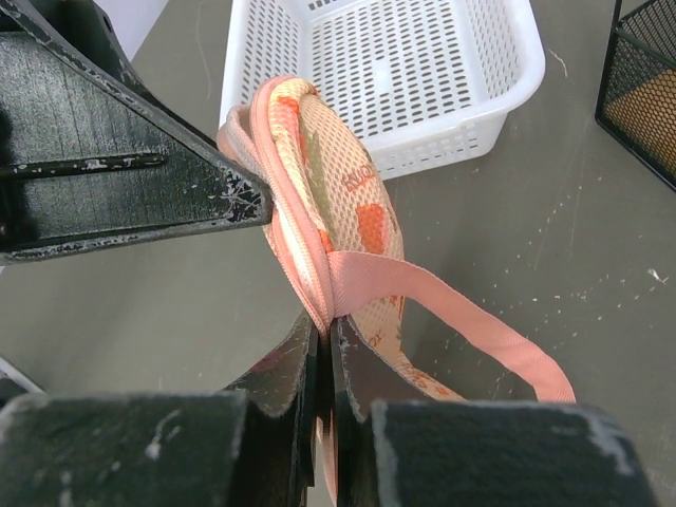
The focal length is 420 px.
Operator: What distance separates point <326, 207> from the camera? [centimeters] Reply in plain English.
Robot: About 15.0 centimetres from the camera.
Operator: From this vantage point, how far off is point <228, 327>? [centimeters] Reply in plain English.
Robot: 41.9 centimetres, roughly.
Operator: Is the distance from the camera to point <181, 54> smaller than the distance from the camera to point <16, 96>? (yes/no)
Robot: no
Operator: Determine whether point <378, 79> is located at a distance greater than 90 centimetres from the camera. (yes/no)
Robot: no
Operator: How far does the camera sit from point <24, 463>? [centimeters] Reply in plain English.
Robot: Around 3.1 centimetres.
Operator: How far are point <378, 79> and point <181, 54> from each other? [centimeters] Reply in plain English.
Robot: approx 37.6 centimetres
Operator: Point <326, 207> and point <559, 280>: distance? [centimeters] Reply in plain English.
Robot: Approximately 24.3 centimetres.
